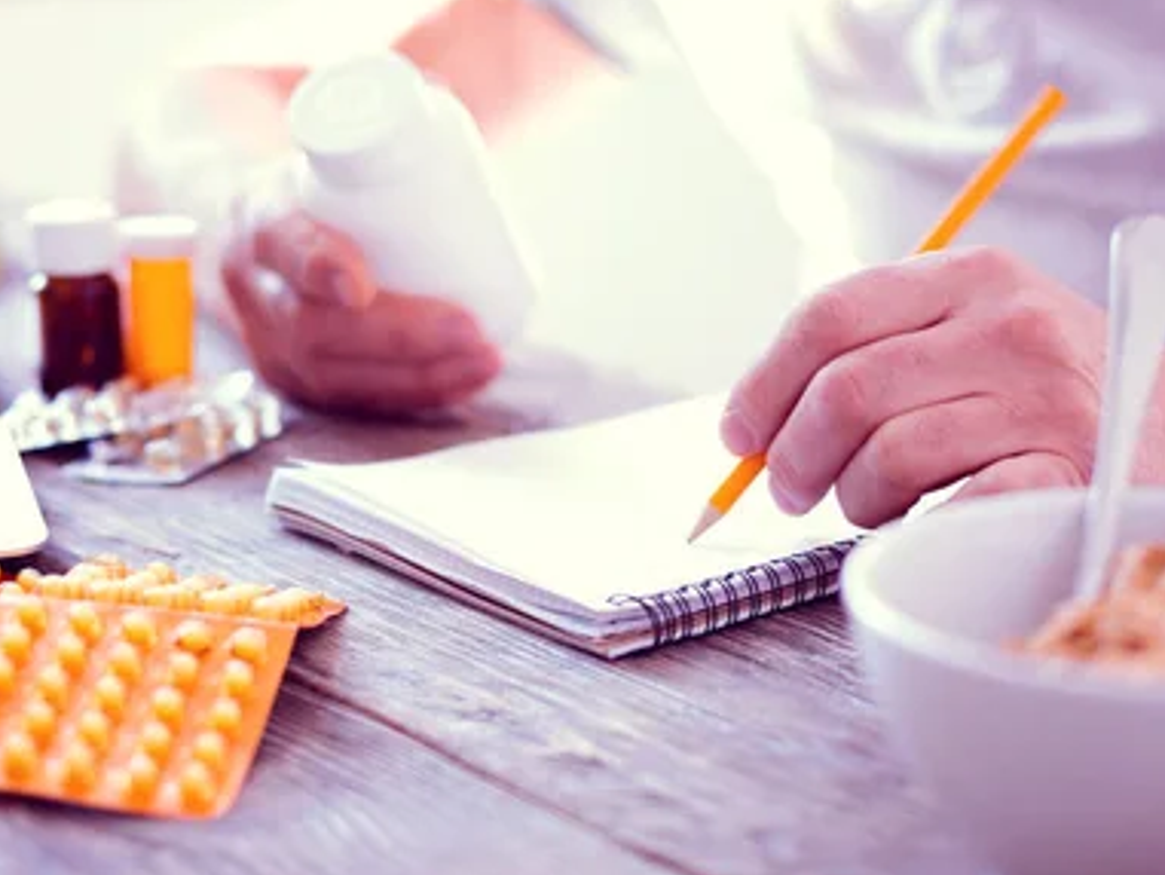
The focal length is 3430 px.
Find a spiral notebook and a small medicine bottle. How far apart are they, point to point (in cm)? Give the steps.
Spiral notebook: at (576, 527), depth ≈ 91.1 cm
Small medicine bottle: at (411, 188), depth ≈ 103.9 cm
Difference in the image plane ≈ 11.2 cm
Depth difference = 103.9 - 91.1 = 12.8 cm
Total distance = √(difference in the image plane² + depth difference²) = √(11.2² + 12.8²) = 17.0 cm
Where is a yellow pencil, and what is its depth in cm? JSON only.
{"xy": [928, 246], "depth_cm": 96.9}
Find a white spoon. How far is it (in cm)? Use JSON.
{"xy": [1132, 371], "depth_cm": 76.0}
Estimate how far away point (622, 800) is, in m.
0.752
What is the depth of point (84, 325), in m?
1.062
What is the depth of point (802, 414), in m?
0.888
